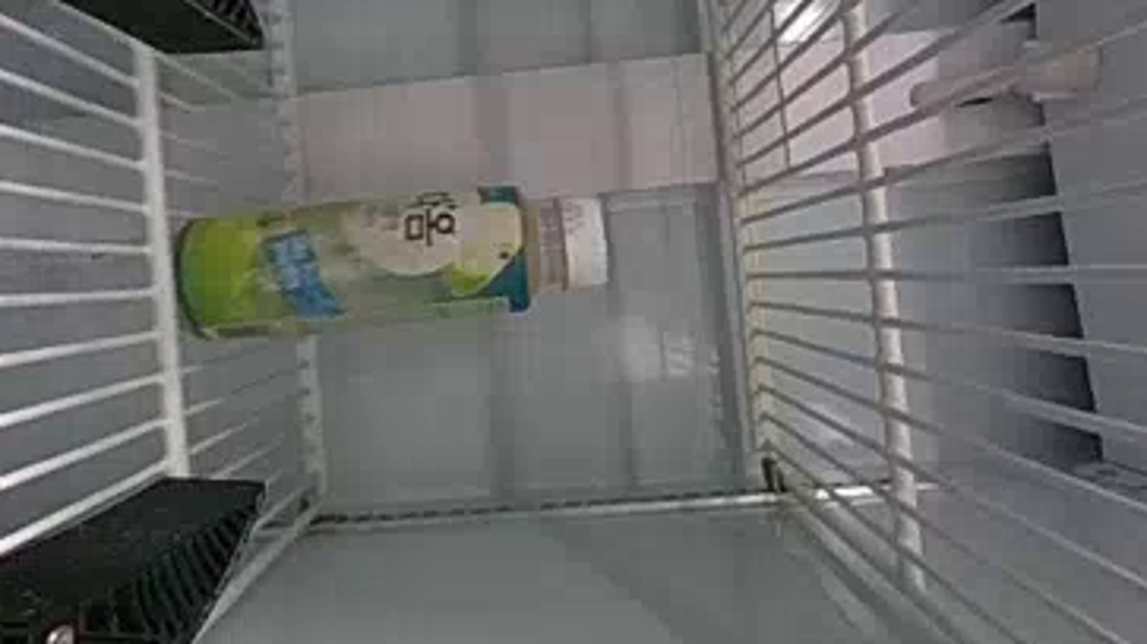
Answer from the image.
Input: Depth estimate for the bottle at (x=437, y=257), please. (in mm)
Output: Approximately 274 millimeters.
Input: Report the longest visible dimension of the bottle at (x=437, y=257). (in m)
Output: Looks like 0.18 meters.
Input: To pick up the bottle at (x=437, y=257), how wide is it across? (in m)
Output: My estimate is 0.05 meters.
